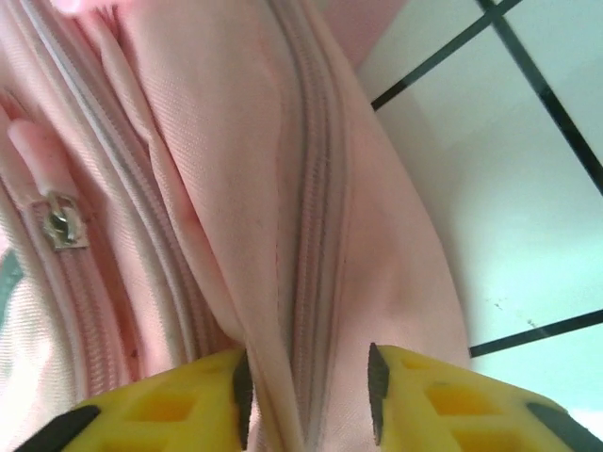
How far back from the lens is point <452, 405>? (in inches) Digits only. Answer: 2.8
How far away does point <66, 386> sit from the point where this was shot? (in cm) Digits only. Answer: 9.6
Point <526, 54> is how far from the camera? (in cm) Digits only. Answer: 11.7
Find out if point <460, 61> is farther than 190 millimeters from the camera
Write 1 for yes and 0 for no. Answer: 0
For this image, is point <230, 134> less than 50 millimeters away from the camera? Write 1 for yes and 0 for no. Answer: 0
